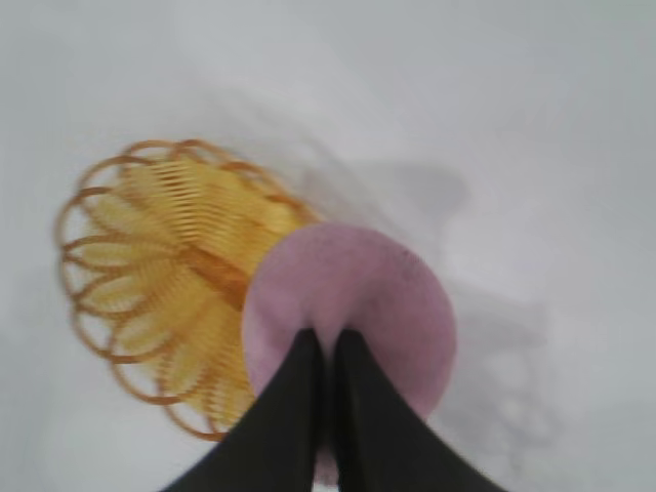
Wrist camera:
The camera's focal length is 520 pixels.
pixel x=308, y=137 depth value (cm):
30.2
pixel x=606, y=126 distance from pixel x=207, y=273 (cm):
23.5
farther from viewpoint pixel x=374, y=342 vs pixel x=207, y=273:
pixel x=207, y=273
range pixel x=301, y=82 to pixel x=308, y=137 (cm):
3.2
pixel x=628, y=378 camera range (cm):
28.4
